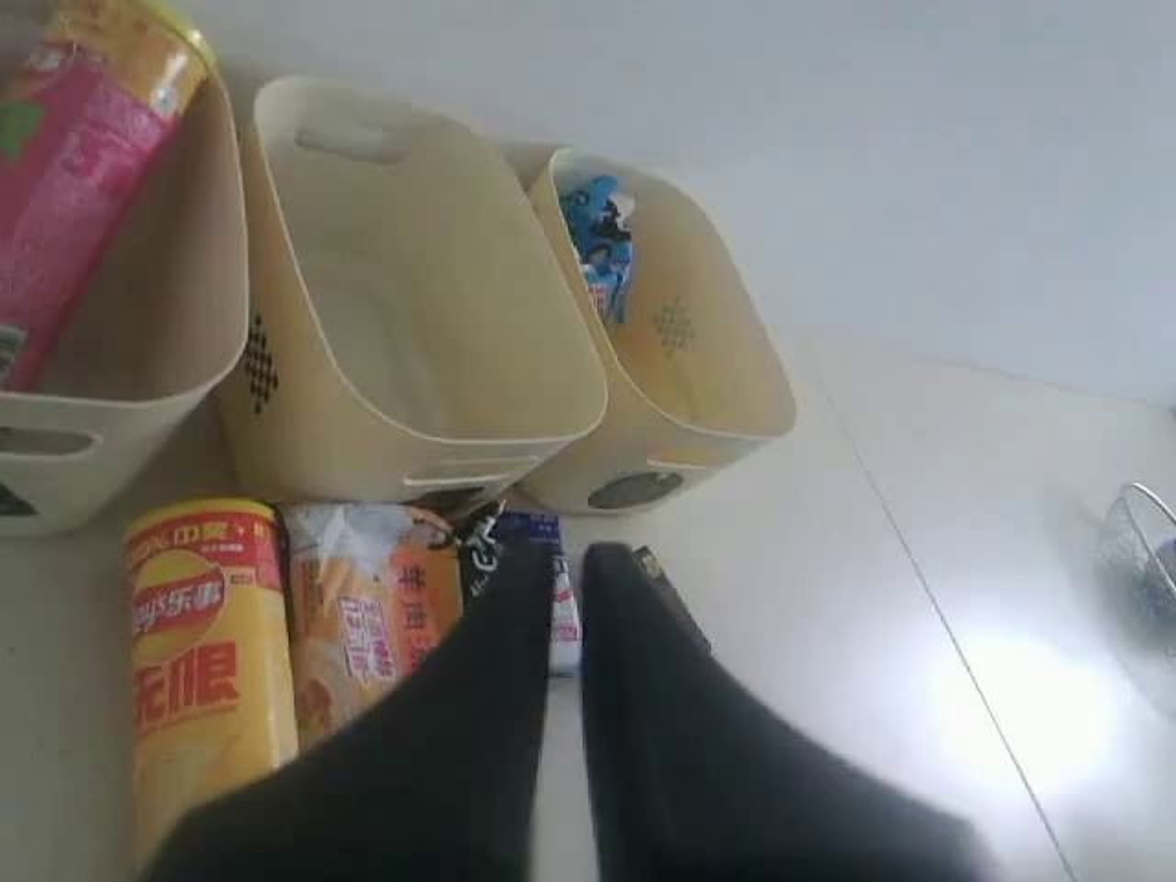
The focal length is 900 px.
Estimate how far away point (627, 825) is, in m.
0.062
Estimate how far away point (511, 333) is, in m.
0.566
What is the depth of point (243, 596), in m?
0.407
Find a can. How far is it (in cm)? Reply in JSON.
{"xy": [210, 651], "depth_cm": 38.7}
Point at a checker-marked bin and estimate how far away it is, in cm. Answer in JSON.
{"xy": [701, 394], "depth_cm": 70.1}
